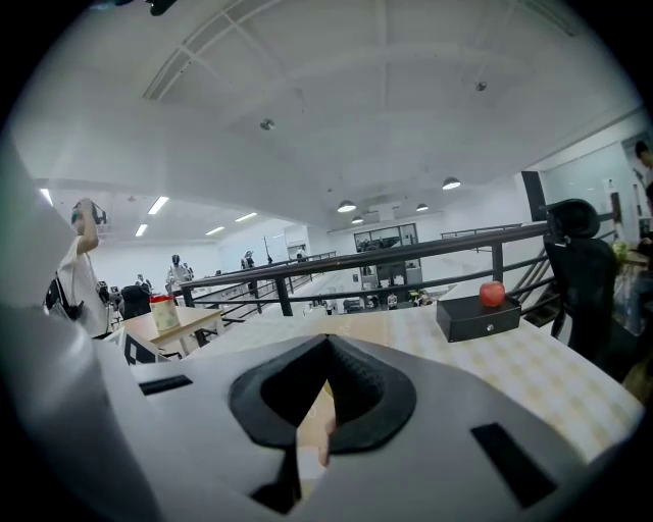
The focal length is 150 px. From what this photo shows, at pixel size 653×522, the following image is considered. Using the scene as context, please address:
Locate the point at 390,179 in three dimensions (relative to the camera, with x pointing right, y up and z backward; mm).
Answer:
(2071, 2655, -4616)

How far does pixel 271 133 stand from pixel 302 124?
24.22 inches

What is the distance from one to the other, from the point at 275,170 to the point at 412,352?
152.23 inches

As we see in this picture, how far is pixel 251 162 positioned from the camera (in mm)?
2531

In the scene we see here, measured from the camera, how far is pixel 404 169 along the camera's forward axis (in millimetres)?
4072

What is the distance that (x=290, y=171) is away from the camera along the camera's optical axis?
353.8 centimetres

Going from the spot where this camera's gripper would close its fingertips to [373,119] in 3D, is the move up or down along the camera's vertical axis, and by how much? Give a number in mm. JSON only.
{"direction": "up", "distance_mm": 2870}

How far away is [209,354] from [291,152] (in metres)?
3.833

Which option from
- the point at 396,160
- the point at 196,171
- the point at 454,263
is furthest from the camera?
the point at 454,263

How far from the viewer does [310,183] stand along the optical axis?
4368 millimetres

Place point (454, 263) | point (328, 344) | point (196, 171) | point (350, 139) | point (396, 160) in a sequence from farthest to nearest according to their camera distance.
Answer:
point (454, 263) > point (396, 160) > point (350, 139) > point (196, 171) > point (328, 344)

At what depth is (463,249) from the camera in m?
0.693

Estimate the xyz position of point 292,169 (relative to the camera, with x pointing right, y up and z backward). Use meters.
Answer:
(-0.921, 2.297, -3.570)

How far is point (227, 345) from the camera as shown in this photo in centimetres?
52.3

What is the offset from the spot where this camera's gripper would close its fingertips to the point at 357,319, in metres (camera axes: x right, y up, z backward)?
(0.132, -0.206, -0.521)

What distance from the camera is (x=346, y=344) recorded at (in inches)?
3.54

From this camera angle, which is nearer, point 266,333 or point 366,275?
point 266,333

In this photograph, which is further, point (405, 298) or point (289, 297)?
point (405, 298)

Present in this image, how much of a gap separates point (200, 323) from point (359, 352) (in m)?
1.338

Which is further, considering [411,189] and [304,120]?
[411,189]

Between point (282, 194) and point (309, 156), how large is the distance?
1.138 meters

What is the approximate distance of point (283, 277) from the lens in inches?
40.19

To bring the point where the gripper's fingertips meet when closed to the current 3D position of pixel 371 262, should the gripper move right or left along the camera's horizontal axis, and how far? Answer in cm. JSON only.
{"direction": "right", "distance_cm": 25.0}

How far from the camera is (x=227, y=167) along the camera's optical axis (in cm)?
212.3

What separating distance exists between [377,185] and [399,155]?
1.476 meters

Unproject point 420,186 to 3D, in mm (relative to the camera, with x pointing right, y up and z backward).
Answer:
(3456, 2737, -4932)

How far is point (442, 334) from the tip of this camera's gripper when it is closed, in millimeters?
483
